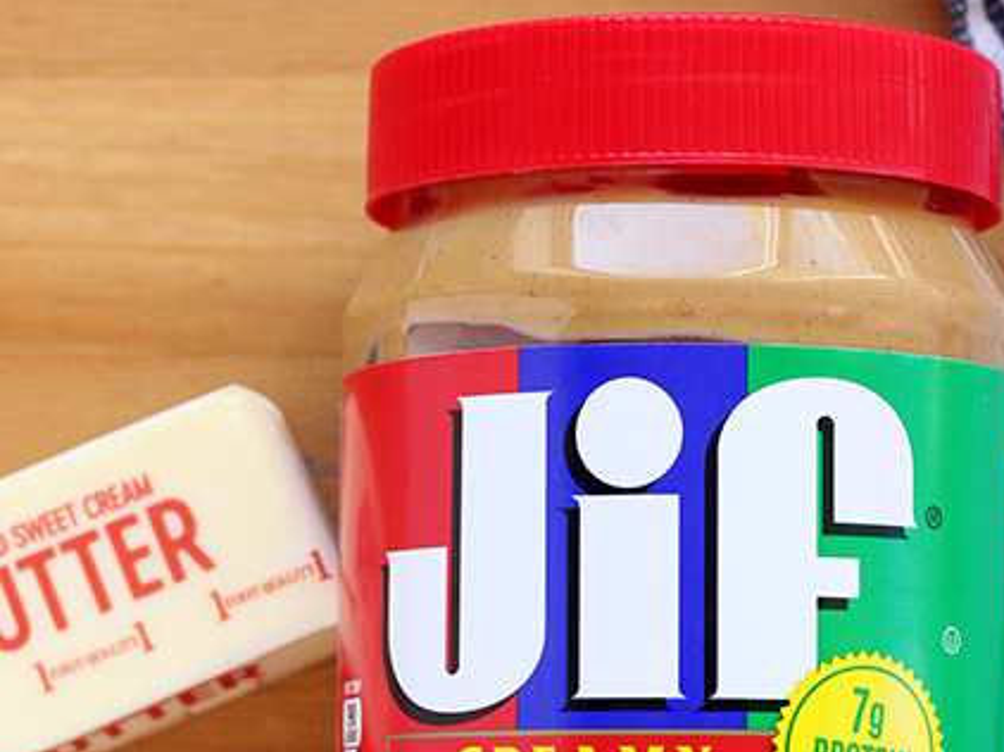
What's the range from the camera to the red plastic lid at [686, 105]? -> The camera sees the red plastic lid at [686, 105] at a depth of 46.8 cm.
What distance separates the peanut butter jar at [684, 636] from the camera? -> Along the camera's viewing axis, the peanut butter jar at [684, 636] is 46.3 cm out.
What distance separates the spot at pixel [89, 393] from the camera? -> Looking through the camera, the spot at pixel [89, 393] is about 54.6 cm away.
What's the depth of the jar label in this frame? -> Along the camera's viewing axis, the jar label is 46.3 cm out.
